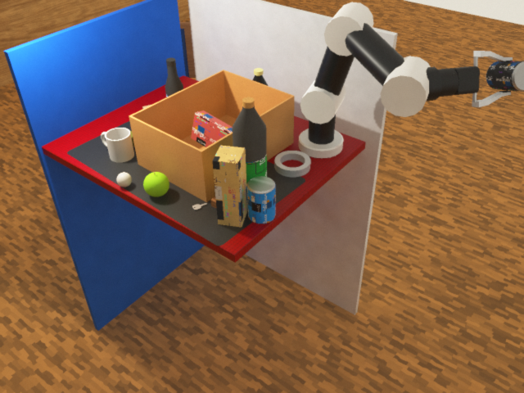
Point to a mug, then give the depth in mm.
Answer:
[119,146], 1631 mm

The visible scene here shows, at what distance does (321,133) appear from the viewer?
5.373ft

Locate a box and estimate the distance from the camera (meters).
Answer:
[230, 185], 1.335 meters

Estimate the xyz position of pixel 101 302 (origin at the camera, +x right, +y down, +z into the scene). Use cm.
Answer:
(-68.5, 45.1, 226.8)

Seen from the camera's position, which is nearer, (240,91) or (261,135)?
(261,135)

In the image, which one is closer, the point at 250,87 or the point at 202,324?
the point at 250,87

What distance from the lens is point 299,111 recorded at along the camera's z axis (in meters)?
1.97

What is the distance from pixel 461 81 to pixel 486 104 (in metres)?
0.10

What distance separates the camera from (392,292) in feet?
8.10

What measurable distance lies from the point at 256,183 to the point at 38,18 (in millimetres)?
3598

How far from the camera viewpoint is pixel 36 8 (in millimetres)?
4164

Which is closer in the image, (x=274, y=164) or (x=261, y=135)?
(x=261, y=135)

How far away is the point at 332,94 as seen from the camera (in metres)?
1.55

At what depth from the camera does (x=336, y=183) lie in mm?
2034

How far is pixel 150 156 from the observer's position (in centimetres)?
158.4

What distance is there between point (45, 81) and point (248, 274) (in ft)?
4.33

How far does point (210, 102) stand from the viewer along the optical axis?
1.79 metres

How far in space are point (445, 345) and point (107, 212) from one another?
149.6 cm

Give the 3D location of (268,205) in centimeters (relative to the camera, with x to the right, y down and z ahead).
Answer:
(1.6, 2.5, 138.7)
